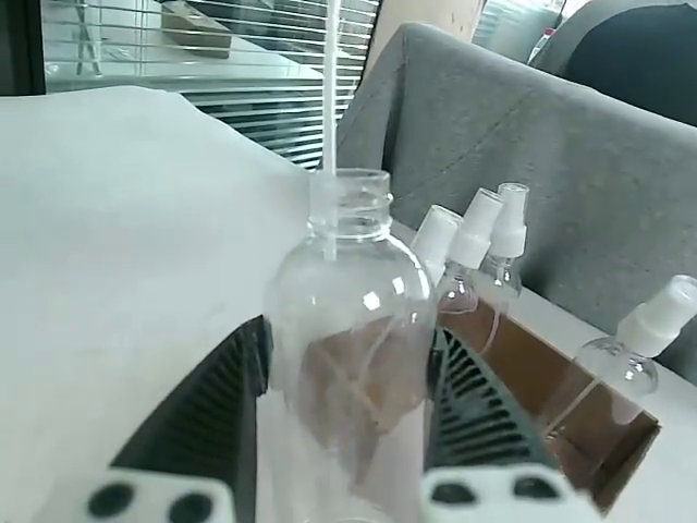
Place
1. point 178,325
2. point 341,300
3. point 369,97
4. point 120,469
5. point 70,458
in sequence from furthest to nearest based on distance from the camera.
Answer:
point 369,97, point 178,325, point 70,458, point 341,300, point 120,469

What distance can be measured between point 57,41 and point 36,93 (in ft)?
0.310

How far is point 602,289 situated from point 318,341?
1.359ft

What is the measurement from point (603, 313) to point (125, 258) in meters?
0.429

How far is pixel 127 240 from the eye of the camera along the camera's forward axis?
0.417 meters

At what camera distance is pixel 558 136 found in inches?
16.95

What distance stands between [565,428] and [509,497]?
0.283 m

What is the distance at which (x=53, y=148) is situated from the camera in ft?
1.706

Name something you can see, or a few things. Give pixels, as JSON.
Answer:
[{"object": "tube", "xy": [329, 76]}]

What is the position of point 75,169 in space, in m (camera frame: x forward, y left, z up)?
(0.495, 0.284, 0.093)

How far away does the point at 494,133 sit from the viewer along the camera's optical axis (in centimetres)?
46.7

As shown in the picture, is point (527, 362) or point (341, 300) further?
point (527, 362)

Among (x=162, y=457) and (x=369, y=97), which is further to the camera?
(x=369, y=97)

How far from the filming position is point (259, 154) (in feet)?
2.122

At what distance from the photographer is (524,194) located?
28.7cm

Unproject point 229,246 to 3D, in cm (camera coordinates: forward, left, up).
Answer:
(44.7, 11.8, 1.4)

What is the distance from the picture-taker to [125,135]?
59.2cm

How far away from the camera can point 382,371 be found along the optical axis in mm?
128
